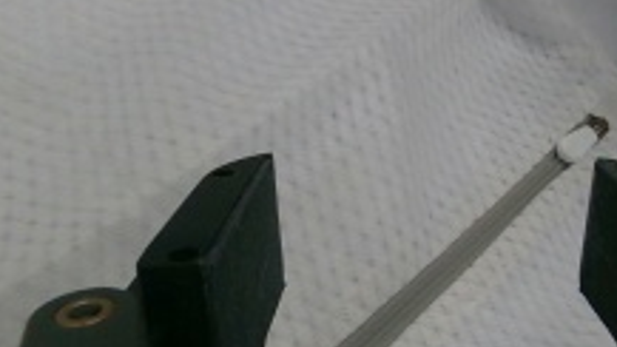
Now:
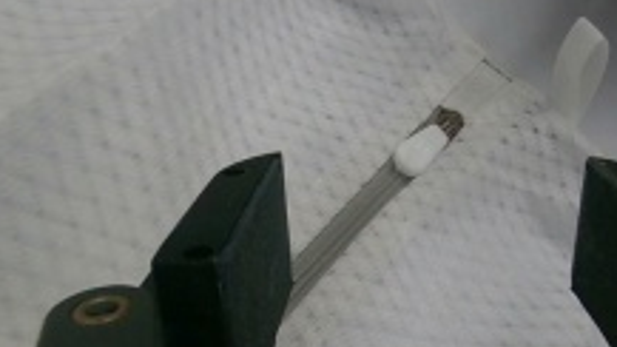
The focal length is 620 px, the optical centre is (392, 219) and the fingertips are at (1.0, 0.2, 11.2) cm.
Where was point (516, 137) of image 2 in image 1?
out of view
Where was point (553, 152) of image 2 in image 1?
out of view
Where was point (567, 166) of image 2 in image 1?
out of view
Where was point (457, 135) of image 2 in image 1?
[605, 135]
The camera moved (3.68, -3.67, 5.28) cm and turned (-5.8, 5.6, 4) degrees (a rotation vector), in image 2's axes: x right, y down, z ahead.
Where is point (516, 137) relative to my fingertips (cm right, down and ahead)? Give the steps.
In image 1: out of view, so can't triangulate
Depth by eye: about 19.8 cm
Right of the camera = (x - centre x) * depth / focal length = (516 - 392) * 19.8 / 620 = 4.0 cm
Down from the camera = (y - centre y) * depth / focal length = (137 - 219) * 19.8 / 620 = -2.6 cm
From the fingertips = (right, down, depth) - fingertips = (4.0, -2.6, 19.8) - (1.0, 0.2, 11.2) = (3.0, -2.8, 8.6) cm
Between the fingers? no
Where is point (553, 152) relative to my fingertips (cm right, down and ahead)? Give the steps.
In image 1: out of view, so can't triangulate
Depth by eye: about 19.8 cm
Right of the camera = (x - centre x) * depth / focal length = (553 - 392) * 19.8 / 620 = 5.1 cm
Down from the camera = (y - centre y) * depth / focal length = (152 - 219) * 19.8 / 620 = -2.1 cm
From the fingertips = (right, down, depth) - fingertips = (5.1, -2.1, 19.8) - (1.0, 0.2, 11.2) = (4.1, -2.3, 8.6) cm
Between the fingers? no
